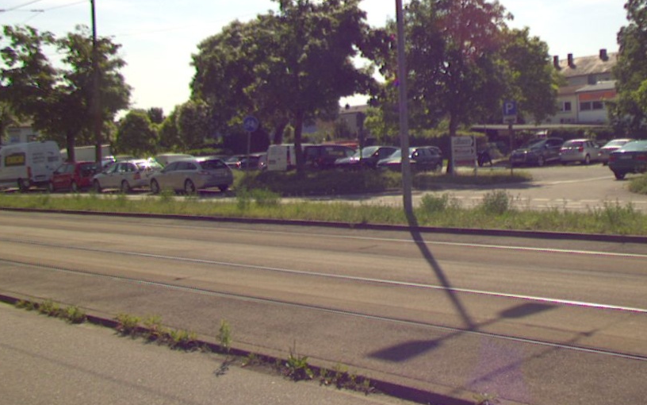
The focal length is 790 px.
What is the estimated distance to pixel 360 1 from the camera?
108ft

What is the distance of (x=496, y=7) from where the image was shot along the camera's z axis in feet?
110

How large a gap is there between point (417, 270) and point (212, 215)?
9266mm

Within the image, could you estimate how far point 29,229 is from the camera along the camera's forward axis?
778 inches

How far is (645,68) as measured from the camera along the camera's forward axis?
55.0 m

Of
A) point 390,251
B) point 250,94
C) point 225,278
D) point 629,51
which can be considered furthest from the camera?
point 629,51

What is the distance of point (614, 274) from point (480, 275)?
59.6 inches

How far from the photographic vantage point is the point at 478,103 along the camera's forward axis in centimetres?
3393

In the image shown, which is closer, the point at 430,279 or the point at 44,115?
the point at 430,279

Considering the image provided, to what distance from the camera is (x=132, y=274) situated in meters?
11.1

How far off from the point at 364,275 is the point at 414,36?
2475 centimetres

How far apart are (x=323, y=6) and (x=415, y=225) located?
67.3 ft

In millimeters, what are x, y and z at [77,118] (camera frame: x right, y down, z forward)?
(-13962, -4706, 46532)

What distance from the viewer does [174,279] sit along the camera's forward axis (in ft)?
34.0

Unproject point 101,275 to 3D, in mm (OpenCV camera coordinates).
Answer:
(-2947, 937, 11022)

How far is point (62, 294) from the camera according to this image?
963 cm

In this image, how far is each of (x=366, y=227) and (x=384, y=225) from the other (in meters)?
0.37

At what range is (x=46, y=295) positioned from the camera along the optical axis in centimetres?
955

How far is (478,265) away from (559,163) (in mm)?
37873

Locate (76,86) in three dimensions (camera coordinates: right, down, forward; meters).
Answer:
(-13.70, -6.31, 45.44)

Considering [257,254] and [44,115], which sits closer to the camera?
[257,254]

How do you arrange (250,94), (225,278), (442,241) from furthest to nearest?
(250,94), (442,241), (225,278)

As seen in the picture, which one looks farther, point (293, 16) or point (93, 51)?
point (93, 51)
